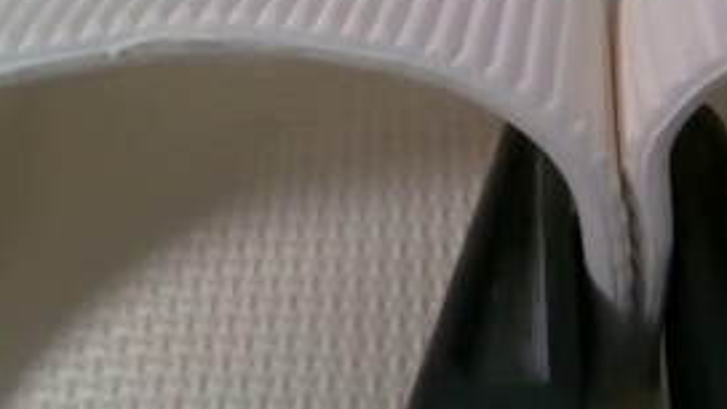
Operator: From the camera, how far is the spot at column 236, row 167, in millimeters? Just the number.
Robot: 140
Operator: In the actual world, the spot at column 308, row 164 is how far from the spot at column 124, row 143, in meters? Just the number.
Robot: 0.026
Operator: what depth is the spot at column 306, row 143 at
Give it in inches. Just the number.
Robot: 5.5
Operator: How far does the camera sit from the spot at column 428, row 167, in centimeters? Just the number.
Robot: 13.5
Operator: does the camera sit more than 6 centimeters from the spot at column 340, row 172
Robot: yes
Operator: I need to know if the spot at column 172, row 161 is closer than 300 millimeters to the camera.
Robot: yes
